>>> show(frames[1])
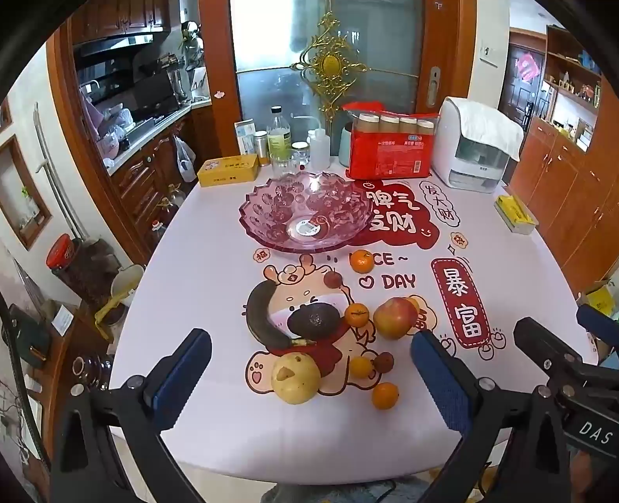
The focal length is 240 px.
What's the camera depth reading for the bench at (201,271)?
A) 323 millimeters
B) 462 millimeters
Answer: B
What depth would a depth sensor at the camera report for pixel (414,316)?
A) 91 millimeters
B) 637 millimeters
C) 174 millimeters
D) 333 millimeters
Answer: D
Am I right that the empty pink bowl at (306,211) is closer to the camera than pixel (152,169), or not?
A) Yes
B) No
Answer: A
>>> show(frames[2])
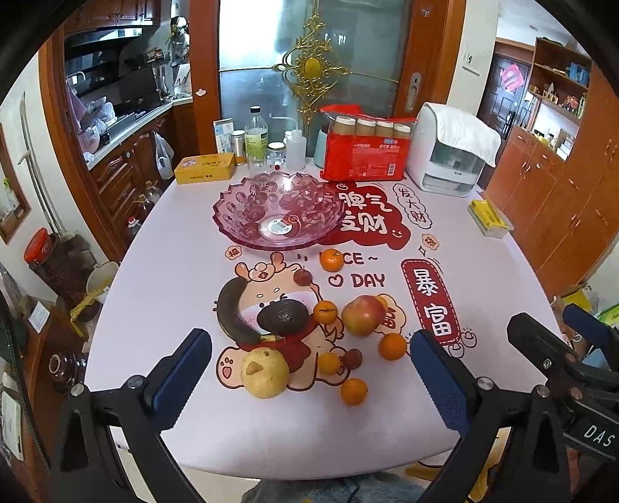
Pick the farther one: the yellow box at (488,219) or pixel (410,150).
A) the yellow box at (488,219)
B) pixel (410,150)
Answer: B
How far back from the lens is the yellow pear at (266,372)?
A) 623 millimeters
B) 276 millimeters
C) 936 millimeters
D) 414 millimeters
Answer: B
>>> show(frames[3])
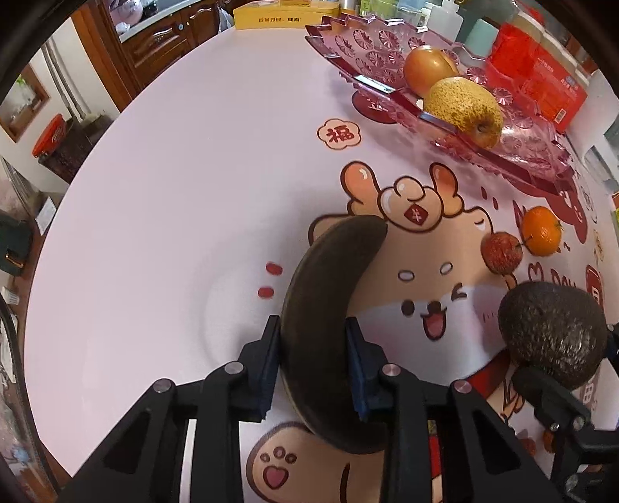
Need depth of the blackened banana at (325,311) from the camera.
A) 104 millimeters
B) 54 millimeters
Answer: A
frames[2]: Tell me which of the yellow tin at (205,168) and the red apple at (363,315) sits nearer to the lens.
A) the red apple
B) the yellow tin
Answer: A
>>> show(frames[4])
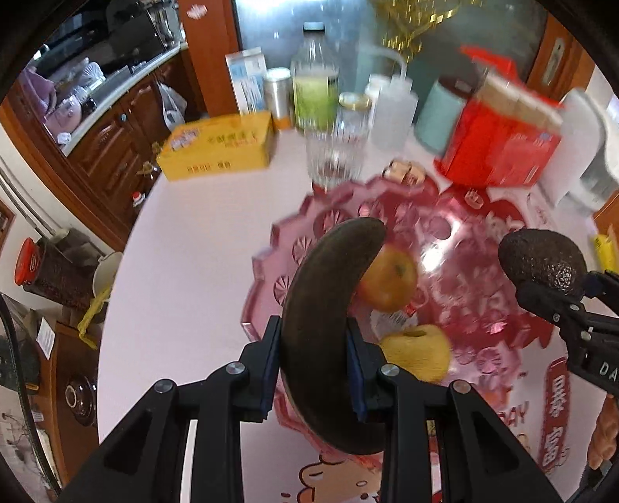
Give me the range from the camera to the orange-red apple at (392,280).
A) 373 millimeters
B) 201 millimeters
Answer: B
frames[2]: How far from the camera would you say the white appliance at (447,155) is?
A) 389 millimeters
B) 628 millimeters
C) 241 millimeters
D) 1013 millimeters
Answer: B
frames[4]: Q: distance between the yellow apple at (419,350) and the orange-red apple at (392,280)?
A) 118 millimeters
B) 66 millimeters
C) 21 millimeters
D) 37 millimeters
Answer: B
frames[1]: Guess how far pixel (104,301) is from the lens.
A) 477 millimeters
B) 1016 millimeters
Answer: B
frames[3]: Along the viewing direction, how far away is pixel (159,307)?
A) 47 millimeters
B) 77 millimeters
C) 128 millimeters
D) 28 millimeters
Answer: C
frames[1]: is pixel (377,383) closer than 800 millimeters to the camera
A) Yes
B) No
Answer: A
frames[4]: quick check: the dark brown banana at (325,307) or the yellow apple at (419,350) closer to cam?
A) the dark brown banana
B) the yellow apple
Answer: A
